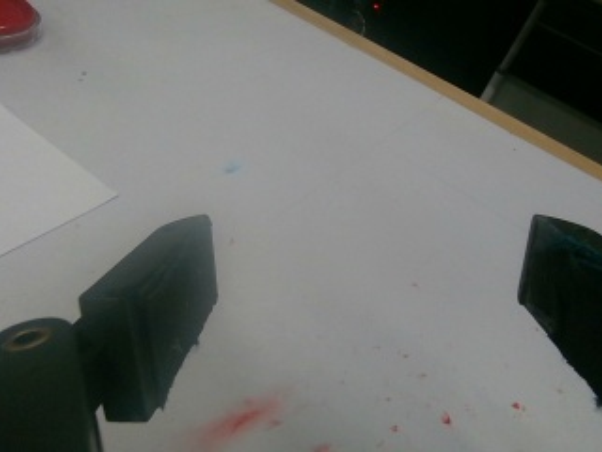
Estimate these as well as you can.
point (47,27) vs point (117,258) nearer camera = Point (117,258)
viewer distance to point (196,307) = 3.5 in
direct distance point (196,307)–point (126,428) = 3.3 in
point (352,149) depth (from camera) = 11.9 in
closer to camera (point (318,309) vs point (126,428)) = Point (126,428)
